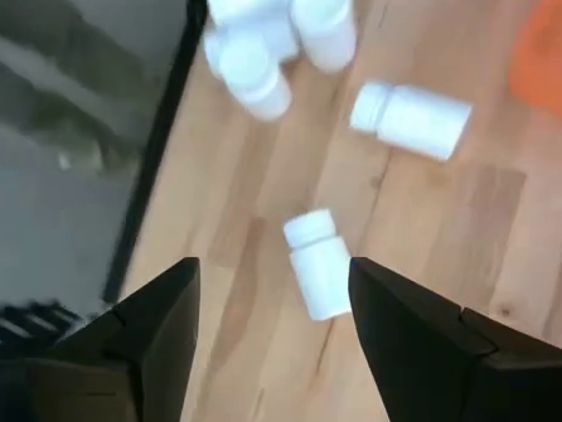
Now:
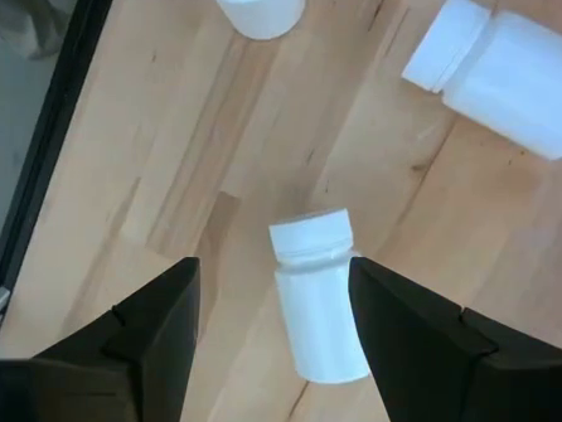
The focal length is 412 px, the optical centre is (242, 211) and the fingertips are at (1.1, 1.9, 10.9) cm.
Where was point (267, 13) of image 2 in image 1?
[268, 106]
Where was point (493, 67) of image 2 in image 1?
[397, 112]
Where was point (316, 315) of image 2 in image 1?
[316, 272]
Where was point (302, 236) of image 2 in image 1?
[301, 227]
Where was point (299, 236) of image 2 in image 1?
[300, 227]
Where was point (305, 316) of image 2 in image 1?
[309, 274]
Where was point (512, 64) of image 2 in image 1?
[404, 110]
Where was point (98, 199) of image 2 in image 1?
[174, 235]
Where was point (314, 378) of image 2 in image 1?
[321, 317]
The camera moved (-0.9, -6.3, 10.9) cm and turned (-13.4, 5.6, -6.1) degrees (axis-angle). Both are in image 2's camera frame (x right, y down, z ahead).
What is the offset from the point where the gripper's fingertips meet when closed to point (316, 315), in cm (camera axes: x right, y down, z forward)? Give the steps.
Match in image 1: (316, 272)
Lens distortion: small
Without the rotation = (316, 272) rotated by (13.4, -5.6, 6.1) degrees = (273, 180)
Disparity in y = 180 - 315 = -135 px
Pixels from centre = 180 - 211 = -31 px
Depth = (focal length * move down - pixels from centre * move ahead) / disparity = (412 * (-6.3) - (-31) * 10.9) / (-135) = (-2595.6 - (-337.9)) / (-135) = -2257.7 / (-135) = 16.7 cm
Right of the camera = (x - centre x) * depth / focal length = (316 - 242) * 16.7 / 412 = 3.0 cm
Down from the camera = (y - centre y) * depth / focal length = (315 - 211) * 16.7 / 412 = 4.2 cm
From the fingertips = (right, down, depth) - fingertips = (3.0, 4.2, 16.7) - (1.1, 1.9, 10.9) = (1.9, 2.3, 5.8) cm
Between the fingers? no
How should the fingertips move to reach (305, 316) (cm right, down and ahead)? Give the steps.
Match in image 1: (309, 274)
Lens distortion: small
Without the rotation = (309, 274) rotated by (13.4, -5.6, 6.1) degrees = (266, 182)
Disparity in y = 182 - 316 = -134 px
Pixels from centre = 182 - 211 = -29 px
Depth = (focal length * move down - pixels from centre * move ahead) / disparity = (412 * (-6.3) - (-29) * 10.9) / (-134) = (-2595.6 - (-316.1)) / (-134) = -2279.5 / (-134) = 17.0 cm
Right of the camera = (x - centre x) * depth / focal length = (305 - 242) * 17.0 / 412 = 2.6 cm
Down from the camera = (y - centre y) * depth / focal length = (316 - 211) * 17.0 / 412 = 4.3 cm
From the fingertips = (right, down, depth) - fingertips = (2.6, 4.3, 17.0) - (1.1, 1.9, 10.9) = (1.5, 2.4, 6.1) cm
Between the fingers? no
